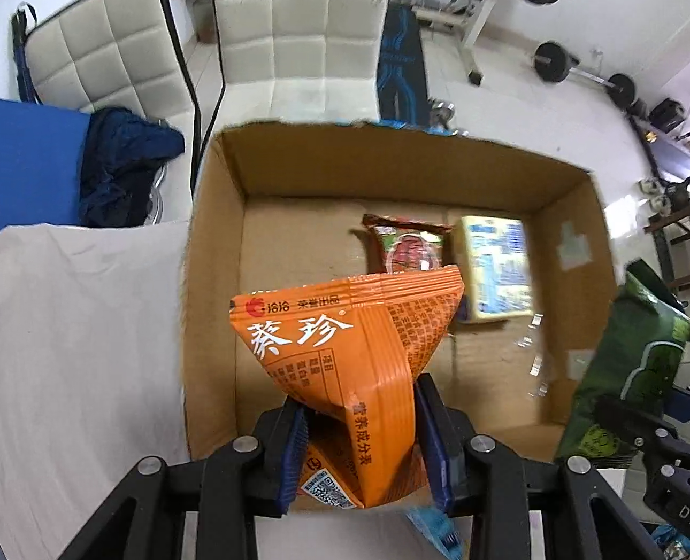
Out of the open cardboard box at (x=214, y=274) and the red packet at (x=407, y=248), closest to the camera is the open cardboard box.
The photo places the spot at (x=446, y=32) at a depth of 127.0 cm.
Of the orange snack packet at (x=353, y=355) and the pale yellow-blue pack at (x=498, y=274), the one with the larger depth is the pale yellow-blue pack.
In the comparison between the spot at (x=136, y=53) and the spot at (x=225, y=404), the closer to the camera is the spot at (x=225, y=404).
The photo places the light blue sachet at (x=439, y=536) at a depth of 21.3 cm.
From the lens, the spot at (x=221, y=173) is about 19.8 cm away.
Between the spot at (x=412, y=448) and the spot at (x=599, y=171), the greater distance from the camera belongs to the spot at (x=599, y=171).
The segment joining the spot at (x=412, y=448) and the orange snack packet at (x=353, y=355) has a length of 3.5 cm.
